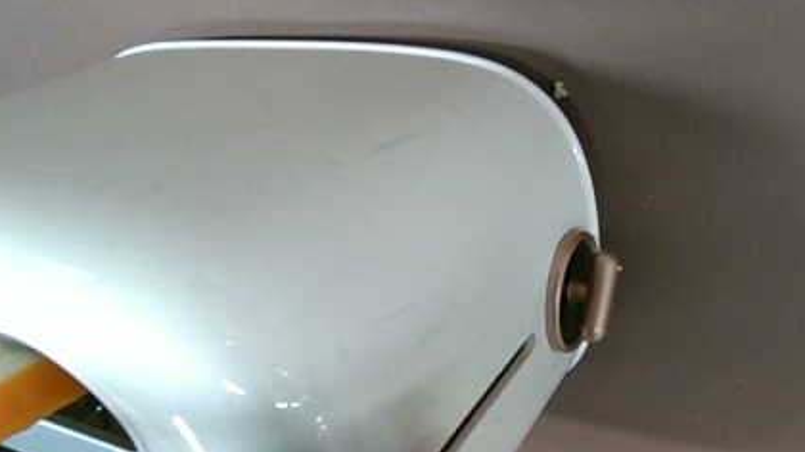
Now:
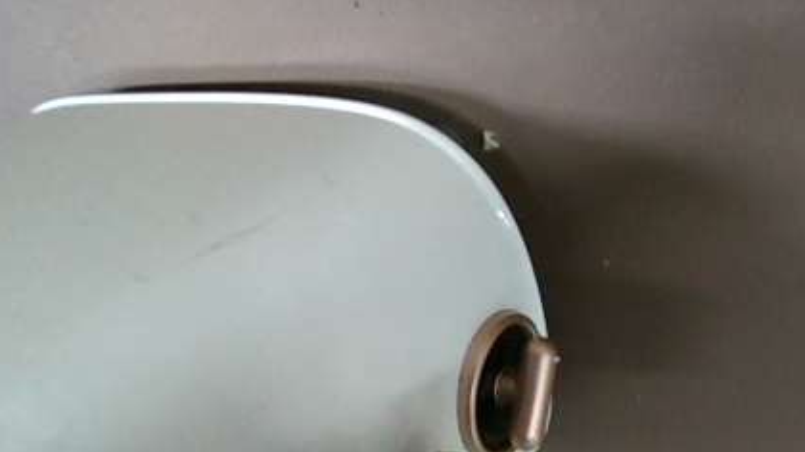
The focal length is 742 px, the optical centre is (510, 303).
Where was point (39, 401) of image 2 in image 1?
[288, 238]
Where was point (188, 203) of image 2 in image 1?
[346, 115]
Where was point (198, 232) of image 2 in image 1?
[365, 134]
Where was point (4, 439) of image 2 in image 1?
[271, 261]
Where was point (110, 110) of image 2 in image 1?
[213, 53]
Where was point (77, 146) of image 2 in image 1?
[205, 77]
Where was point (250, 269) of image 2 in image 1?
[411, 163]
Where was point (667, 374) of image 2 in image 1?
[694, 293]
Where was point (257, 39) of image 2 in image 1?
out of view
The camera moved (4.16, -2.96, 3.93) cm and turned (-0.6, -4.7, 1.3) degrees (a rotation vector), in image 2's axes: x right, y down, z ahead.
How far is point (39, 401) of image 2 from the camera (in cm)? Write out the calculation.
Match in image 1: (288, 238)
Lens distortion: small
Corrected for the turn = (288, 238) rotated by (0.6, 4.7, -1.3) degrees = (351, 236)
Shift in x = 351 − 39 = 312 px
Pixels from centre = 351 − 510 = -159 px
Depth = (focal length × move right − pixels from centre × move ahead) / shift = (742 × 4.16 − (-159) × 3.93) / 312 = (3086.72 − (-624.87)) / 312 = 3711.59 / 312 = 11.9 cm
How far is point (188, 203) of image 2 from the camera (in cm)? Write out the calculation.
Match in image 1: (346, 115)
Lens distortion: small
Corrected for the turn = (346, 115) rotated by (0.6, 4.7, -1.3) degrees = (404, 113)
Shift in x = 404 − 188 = 216 px
Pixels from centre = 404 − 510 = -106 px
Depth = (focal length × move right − pixels from centre × move ahead) / shift = (742 × 4.16 − (-106) × 3.93) / 216 = (3086.72 − (-416.58)) / 216 = 3503.3 / 216 = 16.2 cm
